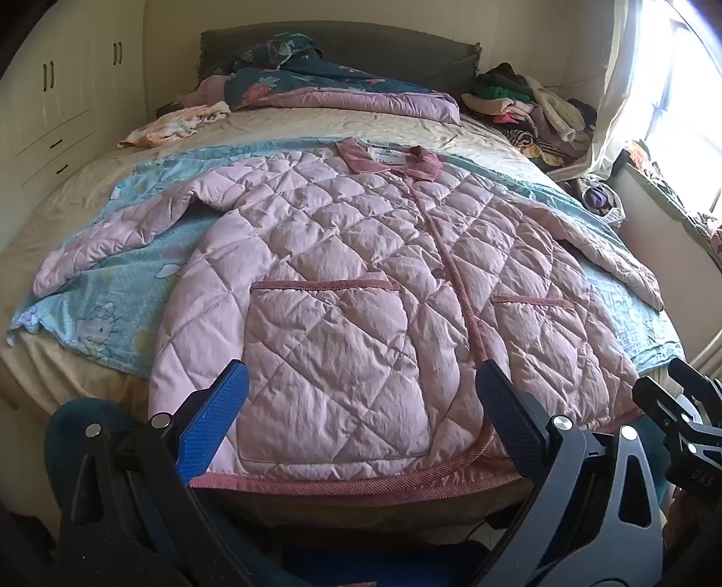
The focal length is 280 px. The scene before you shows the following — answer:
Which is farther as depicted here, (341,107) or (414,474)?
(341,107)

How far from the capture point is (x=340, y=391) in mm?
193

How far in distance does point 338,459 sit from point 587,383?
23.7cm

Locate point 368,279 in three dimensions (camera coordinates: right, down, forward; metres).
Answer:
(0.008, -0.008, 0.273)

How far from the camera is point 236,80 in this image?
1059 mm

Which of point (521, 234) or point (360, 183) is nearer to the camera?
point (521, 234)

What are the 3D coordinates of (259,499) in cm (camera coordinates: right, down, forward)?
(-7.5, 15.8, 15.3)

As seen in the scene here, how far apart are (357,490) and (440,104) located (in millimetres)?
1532

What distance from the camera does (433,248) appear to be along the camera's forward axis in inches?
12.72

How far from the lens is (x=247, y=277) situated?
0.25 metres

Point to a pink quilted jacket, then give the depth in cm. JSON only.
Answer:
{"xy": [361, 280], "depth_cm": 26.7}

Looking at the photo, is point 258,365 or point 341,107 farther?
point 341,107

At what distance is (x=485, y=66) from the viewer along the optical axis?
1518 mm

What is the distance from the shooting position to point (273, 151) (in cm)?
58.9

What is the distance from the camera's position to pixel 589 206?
46.82 inches

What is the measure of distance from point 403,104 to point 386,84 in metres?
0.18

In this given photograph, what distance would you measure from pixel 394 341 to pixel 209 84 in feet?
5.77

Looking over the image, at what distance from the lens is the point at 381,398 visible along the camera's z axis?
7.62 inches
